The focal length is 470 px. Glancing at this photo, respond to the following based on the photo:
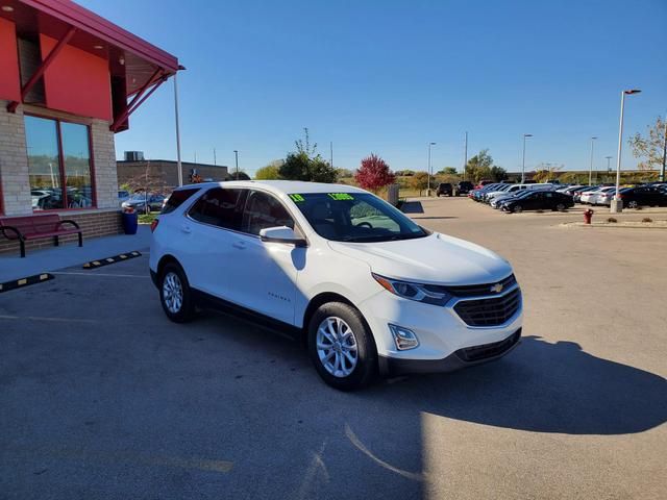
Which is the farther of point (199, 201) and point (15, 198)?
point (15, 198)

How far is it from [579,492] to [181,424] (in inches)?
105

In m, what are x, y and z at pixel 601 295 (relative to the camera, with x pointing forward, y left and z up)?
(7.64, -4.34, -0.73)

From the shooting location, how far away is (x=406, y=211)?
3081 centimetres

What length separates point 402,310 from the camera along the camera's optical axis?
355cm

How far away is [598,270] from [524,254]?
2376mm

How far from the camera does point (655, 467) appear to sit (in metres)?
3.00

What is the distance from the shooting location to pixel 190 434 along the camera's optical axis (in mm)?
3359

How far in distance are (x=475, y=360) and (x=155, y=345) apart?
11.3 feet

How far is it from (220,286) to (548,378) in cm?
343

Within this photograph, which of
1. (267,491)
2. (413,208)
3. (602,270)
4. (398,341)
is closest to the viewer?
(267,491)

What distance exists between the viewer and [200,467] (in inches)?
117

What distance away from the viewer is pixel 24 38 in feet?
38.8

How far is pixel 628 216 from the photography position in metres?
24.2

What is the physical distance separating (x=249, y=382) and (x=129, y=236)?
12012 mm

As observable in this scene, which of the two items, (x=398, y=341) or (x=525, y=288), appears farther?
(x=525, y=288)

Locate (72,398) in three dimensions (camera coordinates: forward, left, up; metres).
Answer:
(3.92, 2.17, -1.23)

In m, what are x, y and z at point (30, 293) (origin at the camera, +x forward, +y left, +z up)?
(7.61, 4.88, -0.70)

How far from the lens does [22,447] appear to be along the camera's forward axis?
3186 millimetres

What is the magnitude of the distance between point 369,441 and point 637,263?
993 cm

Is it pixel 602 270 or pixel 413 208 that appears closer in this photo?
pixel 602 270

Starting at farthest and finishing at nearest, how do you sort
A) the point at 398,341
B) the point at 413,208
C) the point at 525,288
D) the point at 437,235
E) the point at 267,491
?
the point at 413,208
the point at 525,288
the point at 437,235
the point at 398,341
the point at 267,491

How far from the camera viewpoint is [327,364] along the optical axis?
4.10m
